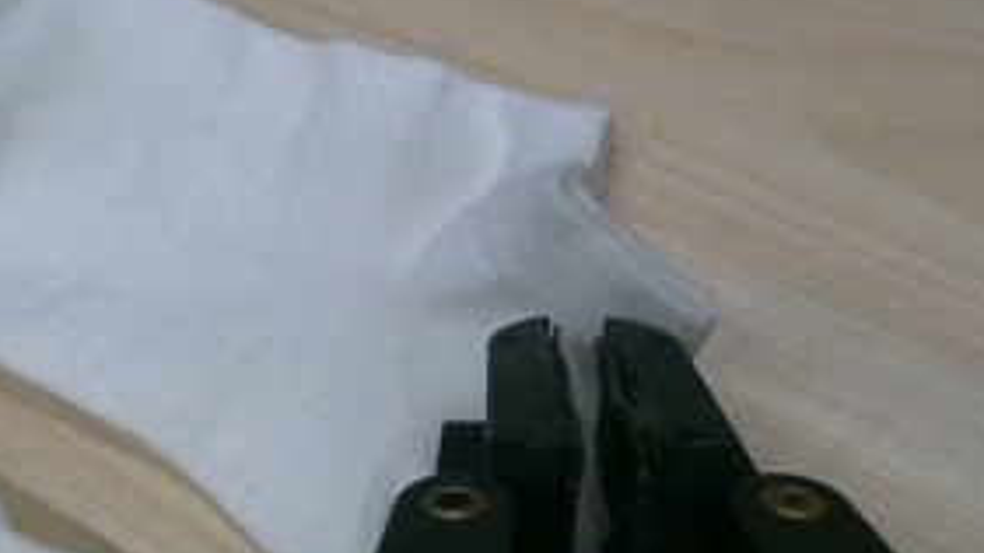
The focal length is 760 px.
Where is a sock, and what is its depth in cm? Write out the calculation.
Location: (225, 218)
Endpoints: (116, 421), (367, 50)
Span in pixels = √((367 - 116)² + (421 - 50)²) = 448 px
Actual span ≈ 7.7 cm
Depth = focal length · actual span / span in pixels = 760 · 7.7 / 448 = 13.1 cm
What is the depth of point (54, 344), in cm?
13.2
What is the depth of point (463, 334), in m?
0.10
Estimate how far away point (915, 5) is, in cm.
14.5
